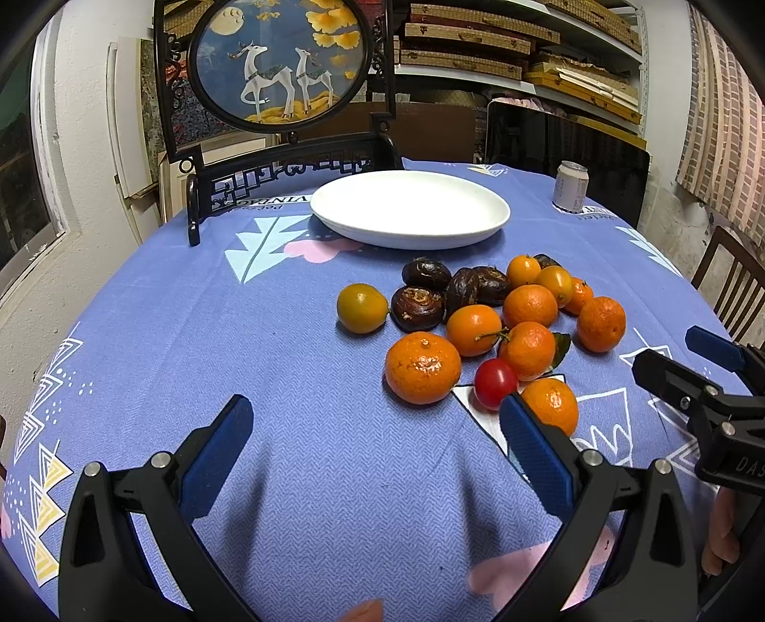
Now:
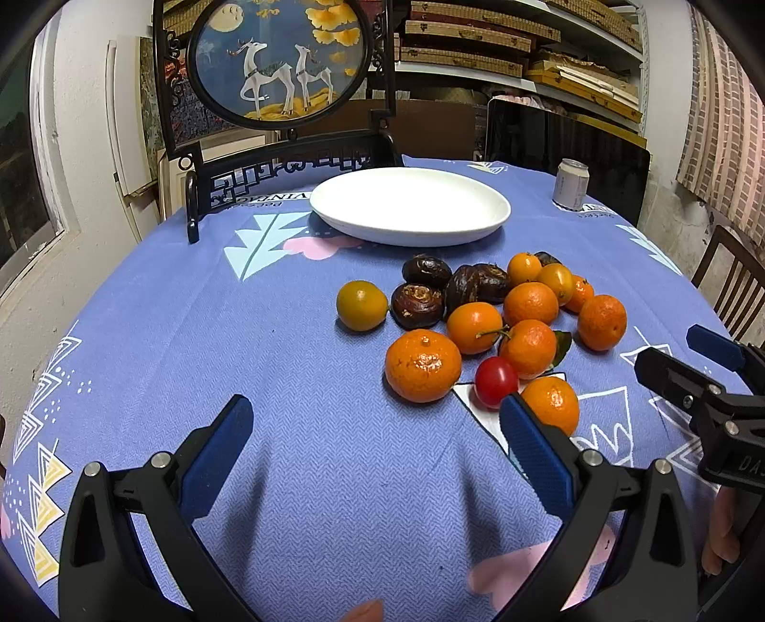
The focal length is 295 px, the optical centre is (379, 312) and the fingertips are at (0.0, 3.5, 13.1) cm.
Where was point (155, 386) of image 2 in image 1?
[157, 387]
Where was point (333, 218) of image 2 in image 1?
[333, 221]
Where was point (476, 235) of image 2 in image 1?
[476, 238]
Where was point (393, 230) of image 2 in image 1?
[394, 233]
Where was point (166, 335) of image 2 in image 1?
[167, 337]
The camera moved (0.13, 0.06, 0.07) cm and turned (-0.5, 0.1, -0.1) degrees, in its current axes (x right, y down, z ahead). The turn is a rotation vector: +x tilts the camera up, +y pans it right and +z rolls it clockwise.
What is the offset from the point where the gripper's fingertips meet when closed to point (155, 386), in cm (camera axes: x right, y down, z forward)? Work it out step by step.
Same point in image 1: (157, 387)
Lens distortion: too large to triangulate
Depth ≈ 17.1 cm
Right of the camera ≈ -17.0 cm
Down from the camera ≈ 5.6 cm
From the fingertips = (right, down, depth) − fingertips = (-17.0, 5.6, 17.1) − (0.0, 3.5, 13.1) = (-17.0, 2.1, 4.0) cm
Between the fingers? no
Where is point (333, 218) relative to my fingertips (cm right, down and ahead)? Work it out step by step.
Same point in image 1: (333, 221)
Lens distortion: small
With the camera's turn undone = (333, 221) rotated by (0.5, -0.1, 0.1) degrees = (333, 218)
Disparity in x = 333 − 333 = 0 px, too small to triangulate
Depth ≈ 28.6 cm
Right of the camera ≈ -4.7 cm
Down from the camera ≈ -9.5 cm
From the fingertips = (right, down, depth) − fingertips = (-4.7, -9.5, 28.6) − (0.0, 3.5, 13.1) = (-4.7, -13.0, 15.5) cm
Between the fingers? no
